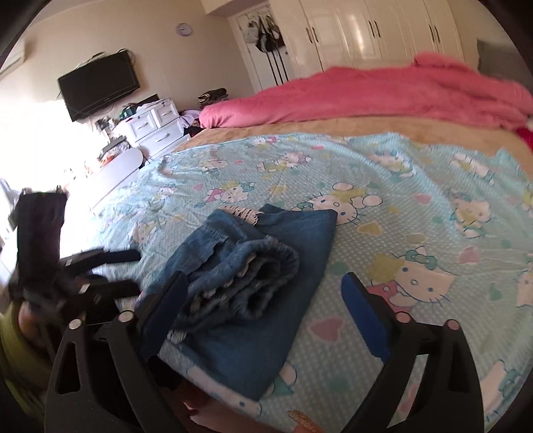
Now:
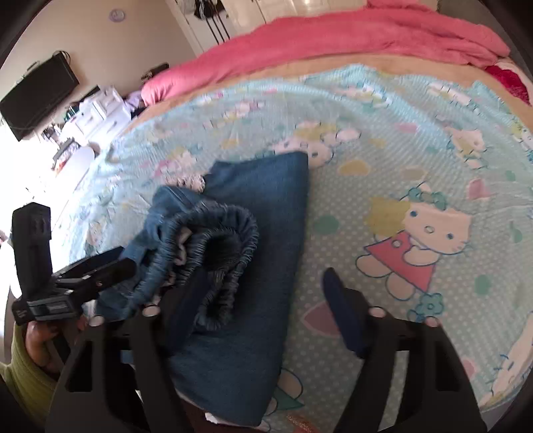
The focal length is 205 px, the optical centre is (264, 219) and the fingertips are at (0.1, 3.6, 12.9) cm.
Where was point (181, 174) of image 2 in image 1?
[235, 206]
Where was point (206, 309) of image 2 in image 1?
[247, 304]
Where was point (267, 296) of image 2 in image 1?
[288, 308]
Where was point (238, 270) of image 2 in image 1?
[274, 287]
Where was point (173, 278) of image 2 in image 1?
[230, 282]
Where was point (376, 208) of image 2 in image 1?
[378, 262]
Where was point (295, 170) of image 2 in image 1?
[326, 225]
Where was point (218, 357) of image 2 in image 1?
[243, 342]
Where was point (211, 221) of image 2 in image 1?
[270, 252]
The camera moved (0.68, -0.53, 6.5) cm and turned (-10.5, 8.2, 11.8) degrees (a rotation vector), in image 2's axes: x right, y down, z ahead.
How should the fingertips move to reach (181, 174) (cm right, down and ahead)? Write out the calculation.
Same point in image 1: (235, 206)
Lens distortion: too large to triangulate
Depth by eye ≈ 29.2 cm
Right of the camera ≈ -12.8 cm
Down from the camera ≈ -6.8 cm
From the fingertips = (right, down, depth) − fingertips = (-12.8, -6.8, 29.2) − (0.1, 3.6, 12.9) = (-12.9, -10.4, 16.3) cm
Between the fingers? no
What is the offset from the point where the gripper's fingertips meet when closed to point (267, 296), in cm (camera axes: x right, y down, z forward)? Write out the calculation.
Same point in image 1: (288, 308)
Lens distortion: too large to triangulate
Depth by eye ≈ 12.9 cm
Right of the camera ≈ 0.2 cm
Down from the camera ≈ 5.2 cm
From the fingertips = (right, down, depth) − fingertips = (0.2, 5.2, 12.9) − (0.1, 3.6, 12.9) = (0.1, 1.6, 0.0) cm
Between the fingers? maybe
